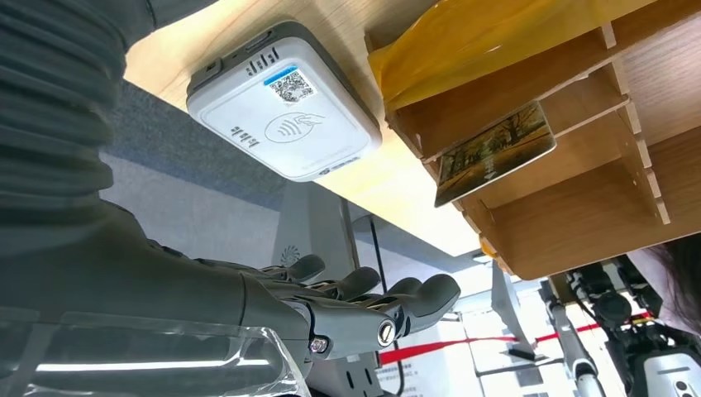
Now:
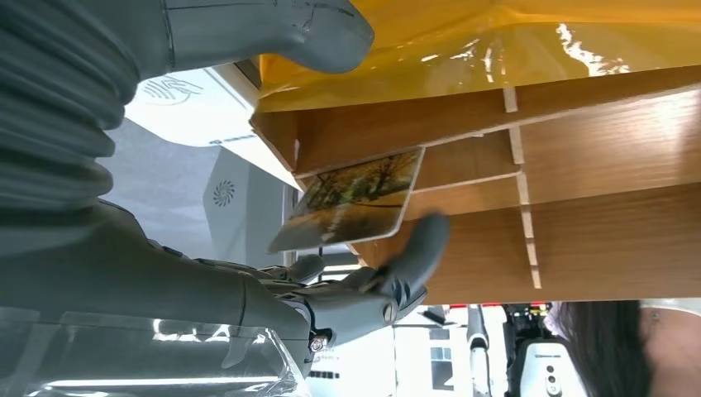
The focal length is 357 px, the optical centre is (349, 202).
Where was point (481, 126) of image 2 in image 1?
[586, 67]
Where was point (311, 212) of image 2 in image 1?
[458, 173]
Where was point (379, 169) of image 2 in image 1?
[503, 128]
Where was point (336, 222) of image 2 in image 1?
[491, 167]
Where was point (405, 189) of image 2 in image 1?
[542, 126]
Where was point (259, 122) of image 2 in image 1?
[393, 120]
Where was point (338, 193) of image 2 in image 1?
[476, 154]
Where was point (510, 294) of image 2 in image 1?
[638, 240]
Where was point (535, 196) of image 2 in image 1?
[630, 145]
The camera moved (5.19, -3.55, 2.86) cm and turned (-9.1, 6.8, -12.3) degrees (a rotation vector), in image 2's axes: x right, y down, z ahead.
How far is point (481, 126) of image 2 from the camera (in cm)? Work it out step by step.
In image 1: (586, 67)
Lens distortion: small
Without the rotation = (586, 67) rotated by (9.1, -6.8, 12.3) degrees = (570, 61)
Shift in x = 570 - 481 = 89 px
Pixels from centre = 570 - 349 = 221 px
Depth = (focal length * move right - pixels from centre * move ahead) / shift = (357 * 5.19 - 221 * 2.86) / 89 = (1852.83 - 632.06) / 89 = 1220.77 / 89 = 13.7 cm
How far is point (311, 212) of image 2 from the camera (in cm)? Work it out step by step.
In image 1: (458, 173)
Lens distortion: small
Without the rotation = (458, 173) rotated by (9.1, -6.8, 12.3) degrees = (425, 136)
Shift in x = 425 - 311 = 114 px
Pixels from centre = 425 - 349 = 76 px
Depth = (focal length * move right - pixels from centre * move ahead) / shift = (357 * 5.19 - 76 * 2.86) / 114 = (1852.83 - 217.36) / 114 = 1635.47 / 114 = 14.3 cm
